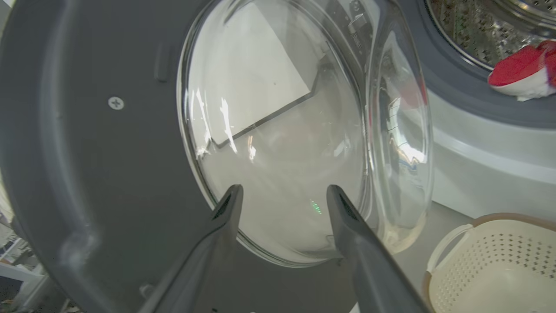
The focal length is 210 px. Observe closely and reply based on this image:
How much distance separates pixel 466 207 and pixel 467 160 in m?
0.147

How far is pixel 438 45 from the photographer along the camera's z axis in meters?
0.296

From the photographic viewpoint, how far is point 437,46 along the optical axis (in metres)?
0.296

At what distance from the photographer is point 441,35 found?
0.955ft

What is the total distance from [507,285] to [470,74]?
0.351 m

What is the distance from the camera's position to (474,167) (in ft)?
1.153

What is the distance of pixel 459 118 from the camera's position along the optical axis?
32.4cm

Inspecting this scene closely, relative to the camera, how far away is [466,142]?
0.339 meters

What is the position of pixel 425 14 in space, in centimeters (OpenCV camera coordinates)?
(19.7, -21.0, 27.1)

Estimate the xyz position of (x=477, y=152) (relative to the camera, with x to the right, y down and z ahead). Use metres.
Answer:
(0.324, -0.034, 0.332)

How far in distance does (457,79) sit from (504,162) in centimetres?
14.6

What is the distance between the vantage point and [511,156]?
11.58 inches

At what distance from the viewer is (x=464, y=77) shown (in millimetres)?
305

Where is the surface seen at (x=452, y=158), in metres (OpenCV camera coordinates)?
(0.318, -0.027, 0.377)

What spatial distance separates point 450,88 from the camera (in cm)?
30.6
